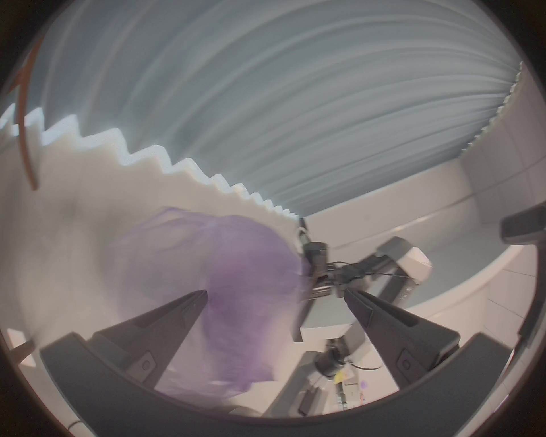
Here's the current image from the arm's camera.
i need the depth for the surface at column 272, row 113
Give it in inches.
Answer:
Around 19.9in.
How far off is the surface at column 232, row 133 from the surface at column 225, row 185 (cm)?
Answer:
I'd say 40.3cm.
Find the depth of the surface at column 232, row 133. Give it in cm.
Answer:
Estimated at 56.7cm.
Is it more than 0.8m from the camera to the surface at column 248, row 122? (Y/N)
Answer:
N
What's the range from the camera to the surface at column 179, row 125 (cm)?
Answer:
The camera is 46.5cm from the surface at column 179, row 125.
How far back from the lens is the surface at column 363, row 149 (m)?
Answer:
0.802m from the camera.
